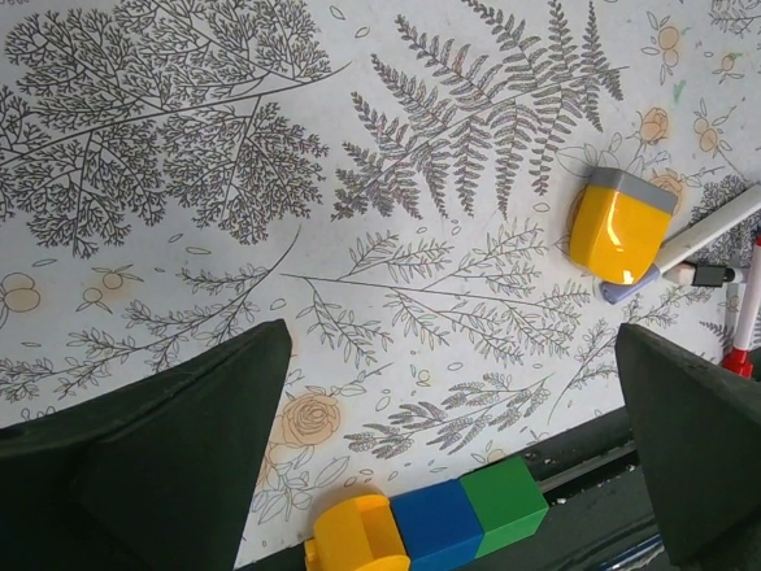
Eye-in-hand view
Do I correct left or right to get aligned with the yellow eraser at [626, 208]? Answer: Right.
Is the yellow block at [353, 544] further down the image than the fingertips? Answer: Yes.
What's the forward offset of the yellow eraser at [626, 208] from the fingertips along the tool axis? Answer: 11.2 cm.
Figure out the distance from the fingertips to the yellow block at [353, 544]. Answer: 15.1 cm.
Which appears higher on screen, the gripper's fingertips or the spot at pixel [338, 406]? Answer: The gripper's fingertips.
